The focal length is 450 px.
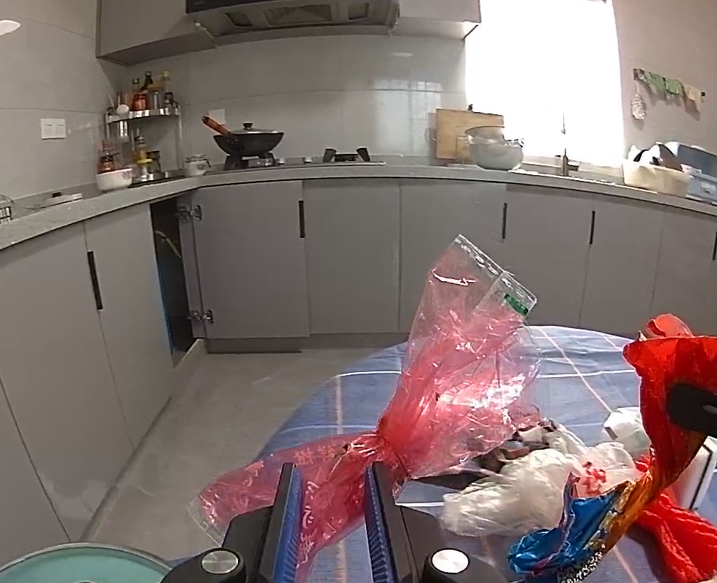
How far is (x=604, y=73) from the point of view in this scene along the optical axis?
2.102m

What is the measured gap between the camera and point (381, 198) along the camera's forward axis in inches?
68.47

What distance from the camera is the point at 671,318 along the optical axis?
0.613 ft

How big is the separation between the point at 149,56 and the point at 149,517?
2.128 meters

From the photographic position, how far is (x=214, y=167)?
1.927 metres

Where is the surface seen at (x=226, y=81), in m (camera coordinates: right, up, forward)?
(-0.646, 1.102, 2.083)

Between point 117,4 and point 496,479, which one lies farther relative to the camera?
point 117,4

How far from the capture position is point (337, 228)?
1770 mm

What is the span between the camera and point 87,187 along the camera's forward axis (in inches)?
65.75

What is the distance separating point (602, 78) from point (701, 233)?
1.009m

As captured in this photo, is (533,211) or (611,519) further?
(533,211)

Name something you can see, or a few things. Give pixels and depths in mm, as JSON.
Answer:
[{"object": "pink bag", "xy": [447, 397], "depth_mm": 142}]

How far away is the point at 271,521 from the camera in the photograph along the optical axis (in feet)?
0.273

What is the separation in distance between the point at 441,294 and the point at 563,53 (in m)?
2.609

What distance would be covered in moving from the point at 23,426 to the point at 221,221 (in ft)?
3.971

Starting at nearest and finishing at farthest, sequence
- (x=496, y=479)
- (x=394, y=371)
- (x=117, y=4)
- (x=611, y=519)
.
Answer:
(x=611, y=519) → (x=496, y=479) → (x=394, y=371) → (x=117, y=4)

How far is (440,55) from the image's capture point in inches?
82.11

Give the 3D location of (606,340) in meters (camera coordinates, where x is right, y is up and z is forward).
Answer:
(0.328, -0.052, 0.534)
